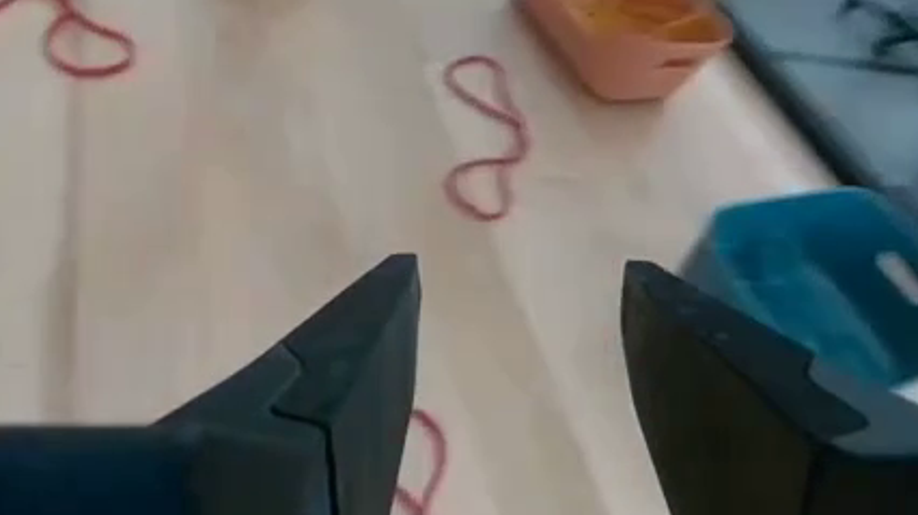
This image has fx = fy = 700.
**Question:** Tell me whether the blue basket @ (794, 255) is left or right of the end effector.
**Answer:** right

**Question:** how far forward must the claw go to be level with the blue basket
Answer in inches. Leave out the unit.
**Answer:** 10.0

